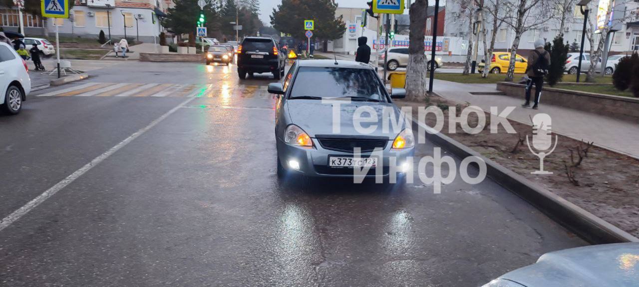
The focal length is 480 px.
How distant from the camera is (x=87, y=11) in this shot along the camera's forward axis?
60.4 meters

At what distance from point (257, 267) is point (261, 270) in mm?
51

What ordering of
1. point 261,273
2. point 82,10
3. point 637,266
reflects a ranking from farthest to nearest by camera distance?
1. point 82,10
2. point 261,273
3. point 637,266

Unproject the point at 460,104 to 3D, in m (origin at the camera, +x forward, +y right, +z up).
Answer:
(13.42, 3.95, 1.09)

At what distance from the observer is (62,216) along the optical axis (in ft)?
15.2

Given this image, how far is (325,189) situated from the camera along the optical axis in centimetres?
585

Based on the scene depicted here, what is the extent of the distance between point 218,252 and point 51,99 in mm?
11985

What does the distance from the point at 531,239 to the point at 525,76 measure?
522 inches

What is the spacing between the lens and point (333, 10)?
2975 inches

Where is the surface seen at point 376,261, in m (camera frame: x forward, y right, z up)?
(3.91, 0.46, -0.96)

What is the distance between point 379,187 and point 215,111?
7011 mm

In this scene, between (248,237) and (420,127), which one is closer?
(248,237)

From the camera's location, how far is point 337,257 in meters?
3.96

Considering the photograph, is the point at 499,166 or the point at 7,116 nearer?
the point at 499,166

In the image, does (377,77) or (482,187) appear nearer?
(482,187)

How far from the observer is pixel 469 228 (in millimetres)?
4688

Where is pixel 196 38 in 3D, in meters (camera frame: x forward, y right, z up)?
(73.25, -18.82, 16.06)

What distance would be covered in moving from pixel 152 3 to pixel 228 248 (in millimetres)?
64911

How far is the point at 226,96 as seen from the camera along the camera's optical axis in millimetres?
15172

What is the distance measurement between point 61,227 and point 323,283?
2.56 metres

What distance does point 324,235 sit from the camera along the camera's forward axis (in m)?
4.41

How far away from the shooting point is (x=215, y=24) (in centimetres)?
7850

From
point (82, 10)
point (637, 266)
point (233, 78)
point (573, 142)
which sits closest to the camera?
point (637, 266)
